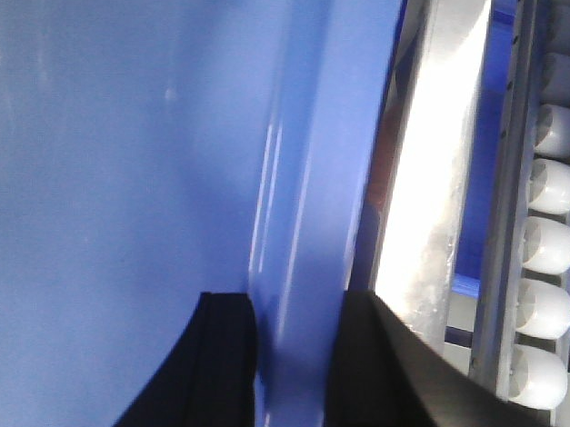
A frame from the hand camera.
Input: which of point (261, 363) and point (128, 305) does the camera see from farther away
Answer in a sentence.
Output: Of the pair point (261, 363) and point (128, 305), the one farther out is point (128, 305).
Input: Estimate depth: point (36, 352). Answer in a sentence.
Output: The range from the camera to point (36, 352) is 165 millimetres.
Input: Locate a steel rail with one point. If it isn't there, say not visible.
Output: (438, 180)
